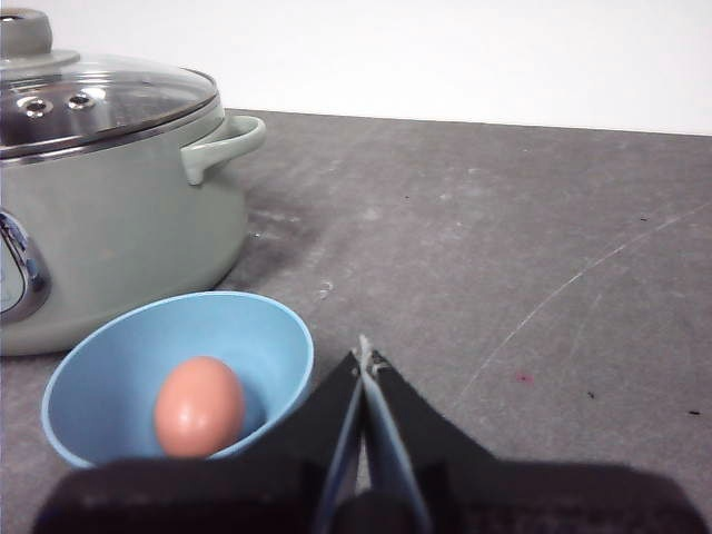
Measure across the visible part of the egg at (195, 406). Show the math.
Real size ≈ 4.2 cm
Endpoints: (155, 406), (244, 406)
Size in the image = 244 − 155 = 89 px
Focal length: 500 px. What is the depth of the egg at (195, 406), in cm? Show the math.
Distance from the camera = focal length × real size / size in the image = 500 × 4.2 / 89 = 23.6 cm
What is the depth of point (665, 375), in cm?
29.8
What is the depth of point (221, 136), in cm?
34.2
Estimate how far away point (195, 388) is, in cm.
24.6
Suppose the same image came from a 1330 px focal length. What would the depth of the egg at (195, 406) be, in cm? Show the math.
Distance from the camera = focal length × real size / size in the image = 1330 × 4.2 / 89 = 62.8 cm
